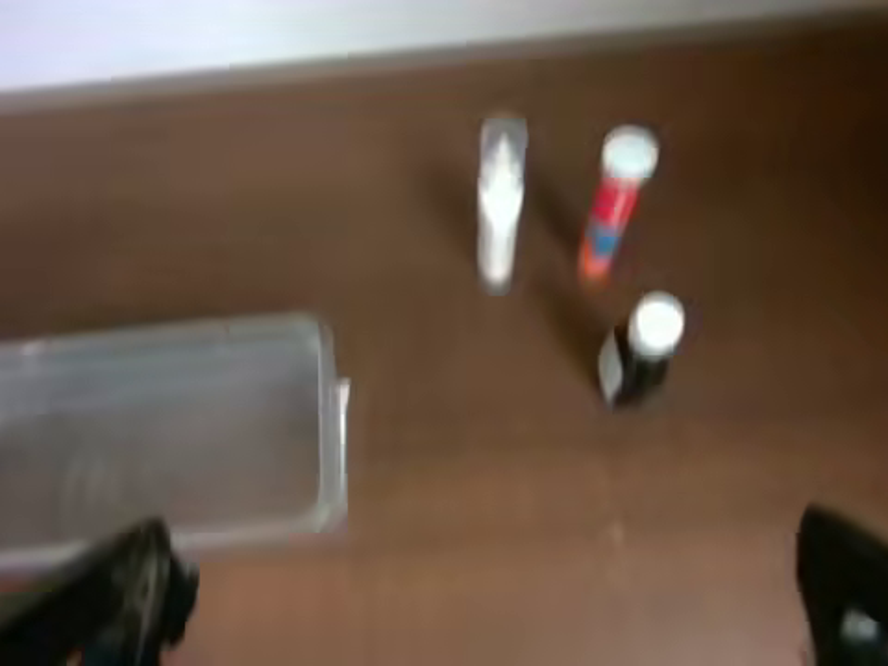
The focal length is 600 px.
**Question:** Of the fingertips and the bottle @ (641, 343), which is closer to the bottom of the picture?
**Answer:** The fingertips

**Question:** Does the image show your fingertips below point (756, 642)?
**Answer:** No

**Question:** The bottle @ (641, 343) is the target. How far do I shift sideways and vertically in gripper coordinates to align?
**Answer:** Right by 0.107 m / down by 0.086 m

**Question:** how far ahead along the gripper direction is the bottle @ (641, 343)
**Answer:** 0.256 m

